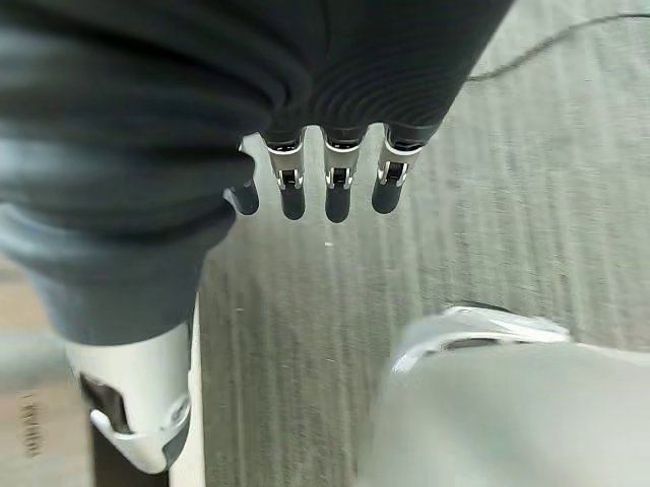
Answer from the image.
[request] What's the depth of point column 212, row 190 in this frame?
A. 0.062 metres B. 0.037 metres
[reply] A.
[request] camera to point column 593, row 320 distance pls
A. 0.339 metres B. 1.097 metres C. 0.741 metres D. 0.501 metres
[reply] D.
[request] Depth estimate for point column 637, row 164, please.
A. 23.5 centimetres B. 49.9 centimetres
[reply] B.
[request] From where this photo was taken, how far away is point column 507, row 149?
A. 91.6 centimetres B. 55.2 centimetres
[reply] B.
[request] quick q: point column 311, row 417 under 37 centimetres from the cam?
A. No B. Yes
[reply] A.
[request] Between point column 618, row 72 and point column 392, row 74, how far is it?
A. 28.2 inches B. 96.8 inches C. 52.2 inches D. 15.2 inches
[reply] A.
